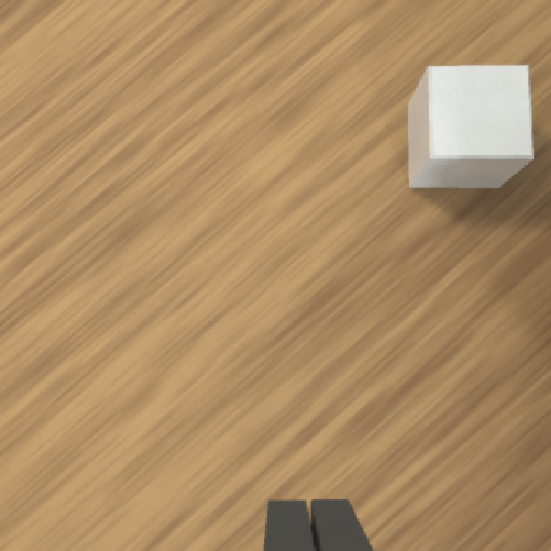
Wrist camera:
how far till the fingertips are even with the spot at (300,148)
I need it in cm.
13.9 cm from the fingertips.
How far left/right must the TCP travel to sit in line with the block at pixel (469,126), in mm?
For the block at pixel (469,126): 60 mm to the right.
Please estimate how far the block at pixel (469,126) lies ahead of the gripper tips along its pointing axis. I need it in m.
About 0.107 m, forward only.
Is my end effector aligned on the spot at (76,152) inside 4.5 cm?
No.
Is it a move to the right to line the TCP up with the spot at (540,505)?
Yes.
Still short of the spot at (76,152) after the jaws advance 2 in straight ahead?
Yes.
